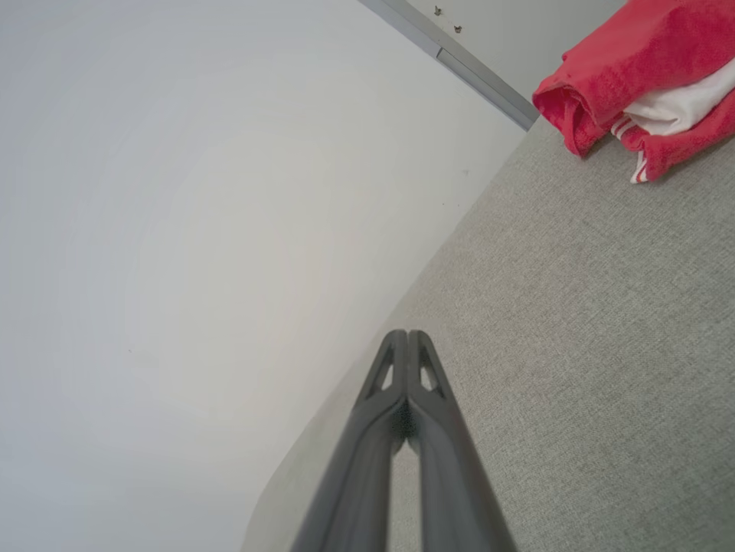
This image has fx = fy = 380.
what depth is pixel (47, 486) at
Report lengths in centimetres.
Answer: 68.0 cm
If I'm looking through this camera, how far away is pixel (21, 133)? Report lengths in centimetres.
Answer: 48.1 cm
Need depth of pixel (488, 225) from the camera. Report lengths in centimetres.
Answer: 33.1 cm
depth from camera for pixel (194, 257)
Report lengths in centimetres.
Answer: 57.6 cm
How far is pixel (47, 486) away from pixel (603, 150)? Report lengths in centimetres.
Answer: 95.3 cm
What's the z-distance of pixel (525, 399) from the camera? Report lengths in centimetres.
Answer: 20.6 cm
